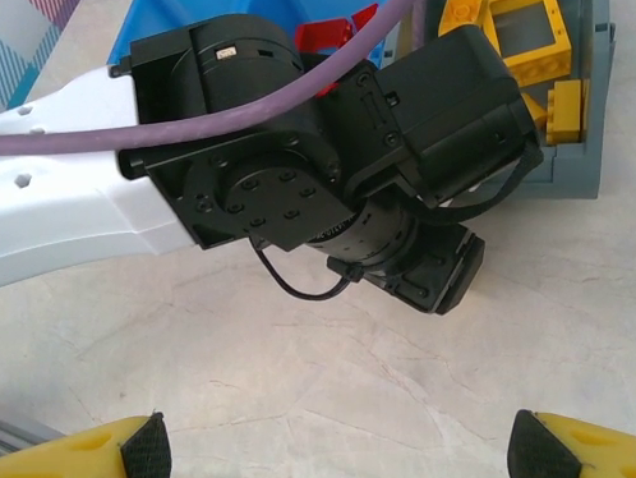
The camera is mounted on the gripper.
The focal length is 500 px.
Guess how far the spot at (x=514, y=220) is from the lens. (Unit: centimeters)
40.8
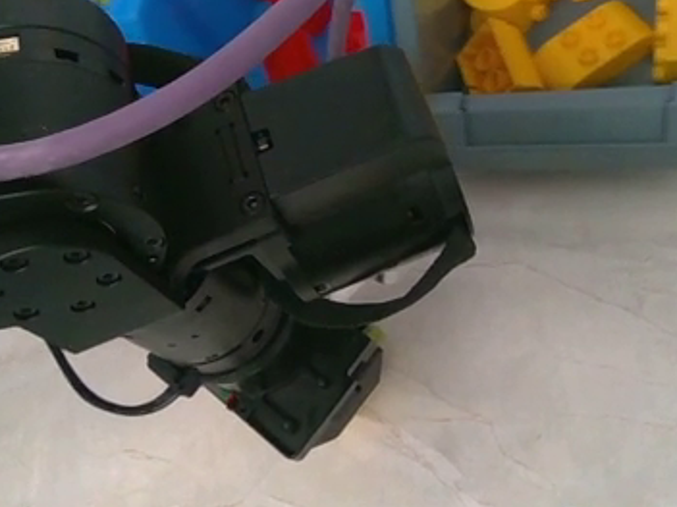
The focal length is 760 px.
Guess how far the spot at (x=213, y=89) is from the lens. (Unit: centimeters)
16.1
